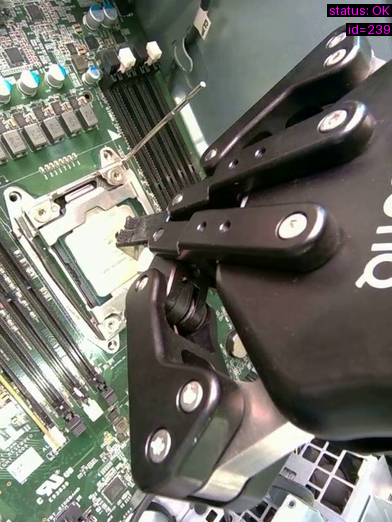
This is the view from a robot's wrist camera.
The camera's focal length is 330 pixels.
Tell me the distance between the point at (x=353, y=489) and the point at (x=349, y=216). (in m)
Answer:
approx. 0.224 meters
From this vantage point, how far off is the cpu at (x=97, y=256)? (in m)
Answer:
approx. 0.176 meters
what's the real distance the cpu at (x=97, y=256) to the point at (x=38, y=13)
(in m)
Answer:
approx. 0.129 meters
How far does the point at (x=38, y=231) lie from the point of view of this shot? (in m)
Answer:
approx. 0.159 meters
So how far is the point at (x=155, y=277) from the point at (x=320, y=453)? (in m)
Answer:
approx. 0.220 meters
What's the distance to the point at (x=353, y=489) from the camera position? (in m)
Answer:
approx. 0.209 meters
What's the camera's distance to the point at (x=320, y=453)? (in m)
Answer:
approx. 0.245 meters
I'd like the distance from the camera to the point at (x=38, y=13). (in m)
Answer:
approx. 0.165 meters
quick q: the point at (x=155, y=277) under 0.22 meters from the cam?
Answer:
yep
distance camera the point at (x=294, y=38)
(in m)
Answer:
approx. 0.152 meters
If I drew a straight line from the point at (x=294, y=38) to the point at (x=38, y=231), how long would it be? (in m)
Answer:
approx. 0.155 meters
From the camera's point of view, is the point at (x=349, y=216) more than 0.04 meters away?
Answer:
yep
